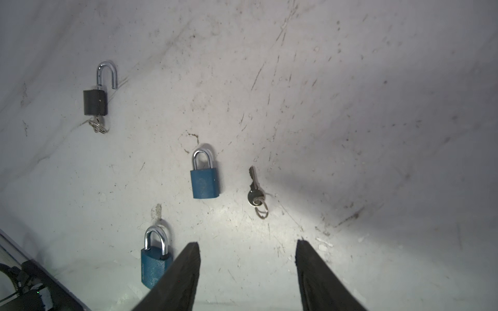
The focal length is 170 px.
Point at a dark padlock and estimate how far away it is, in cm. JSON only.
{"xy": [94, 96], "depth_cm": 20.8}
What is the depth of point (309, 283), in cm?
7.8
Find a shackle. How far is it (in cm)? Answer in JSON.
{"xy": [156, 229], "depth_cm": 18.3}
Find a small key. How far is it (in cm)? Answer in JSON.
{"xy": [255, 193], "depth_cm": 14.3}
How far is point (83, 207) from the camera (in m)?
0.254
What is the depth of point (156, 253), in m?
0.187
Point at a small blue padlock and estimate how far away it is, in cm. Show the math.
Location: (205, 177)
Endpoints: (190, 174), (216, 171)
Size in pixels = sqrt((216 - 190)^2 + (174 - 171)^2) = 26 px
Actual size: about 2.4 cm
Distance = focal length * actual size / size in pixels = 170 * 2.4 / 26 = 15.7 cm
